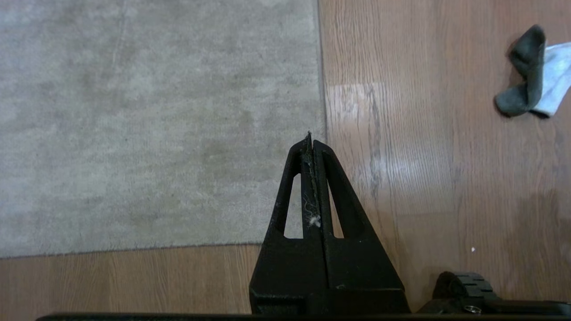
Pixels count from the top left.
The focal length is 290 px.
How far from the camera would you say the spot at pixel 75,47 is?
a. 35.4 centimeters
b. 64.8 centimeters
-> b. 64.8 centimeters
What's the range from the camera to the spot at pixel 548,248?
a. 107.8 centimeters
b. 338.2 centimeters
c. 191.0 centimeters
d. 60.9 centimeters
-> d. 60.9 centimeters
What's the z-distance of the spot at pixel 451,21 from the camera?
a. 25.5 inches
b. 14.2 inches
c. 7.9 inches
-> a. 25.5 inches
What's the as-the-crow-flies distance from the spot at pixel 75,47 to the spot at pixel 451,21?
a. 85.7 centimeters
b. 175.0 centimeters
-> a. 85.7 centimeters
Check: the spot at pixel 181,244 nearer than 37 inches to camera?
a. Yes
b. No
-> a. Yes
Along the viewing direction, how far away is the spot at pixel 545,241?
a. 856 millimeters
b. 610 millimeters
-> b. 610 millimeters
